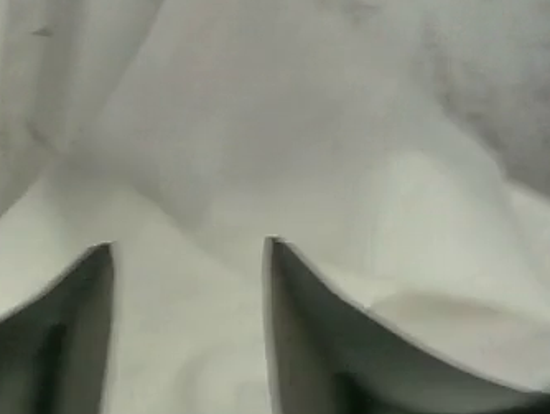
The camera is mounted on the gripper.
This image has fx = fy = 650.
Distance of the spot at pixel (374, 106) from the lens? About 43.6 cm
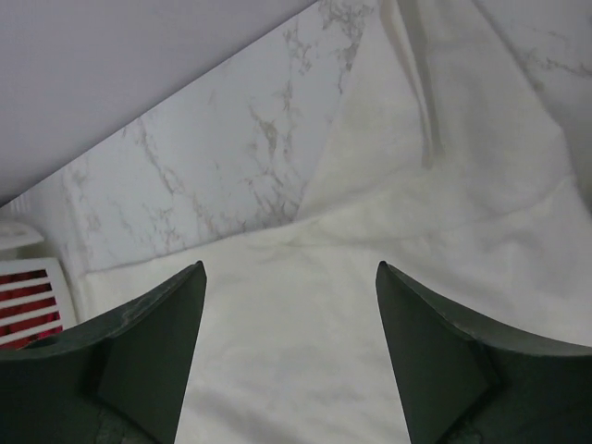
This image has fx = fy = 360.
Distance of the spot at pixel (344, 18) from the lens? About 27.5 cm
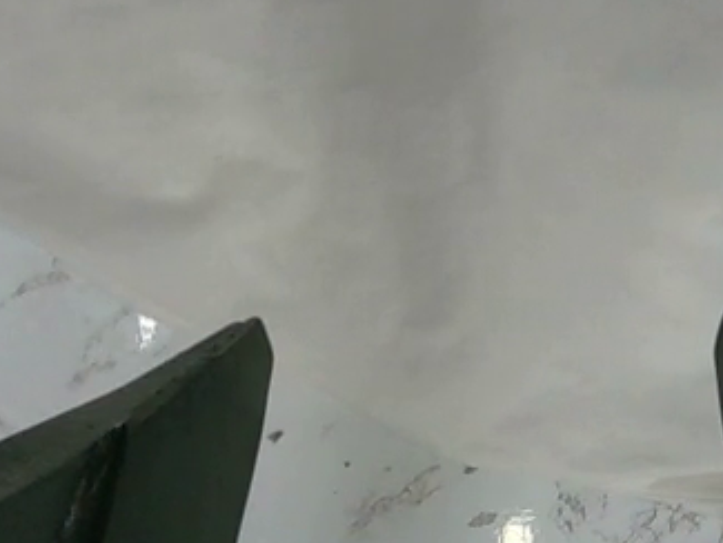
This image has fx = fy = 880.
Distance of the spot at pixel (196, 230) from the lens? About 27.9 cm
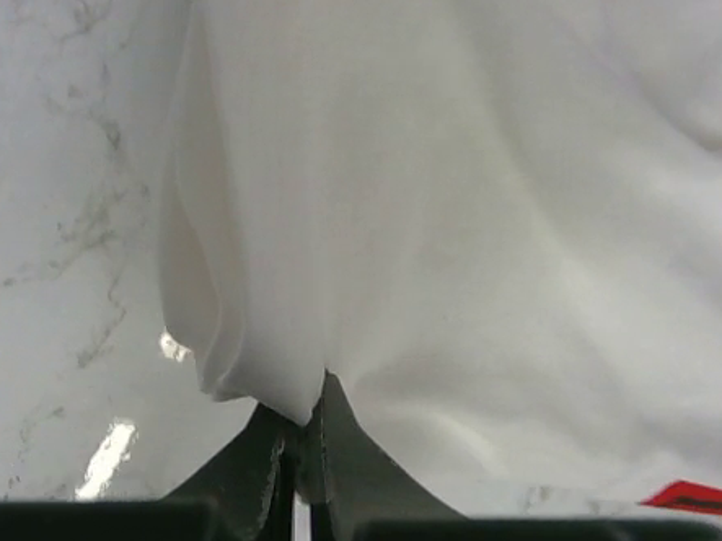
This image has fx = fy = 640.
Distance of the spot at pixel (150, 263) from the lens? About 15.4 cm
